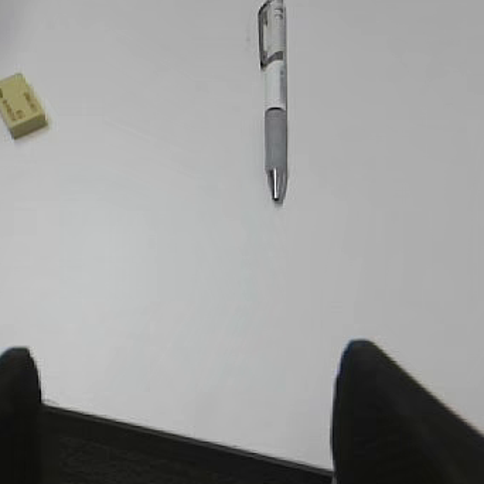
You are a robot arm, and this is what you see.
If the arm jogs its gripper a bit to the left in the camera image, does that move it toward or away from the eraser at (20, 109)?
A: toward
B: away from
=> A
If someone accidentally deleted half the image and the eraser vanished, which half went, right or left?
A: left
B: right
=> A
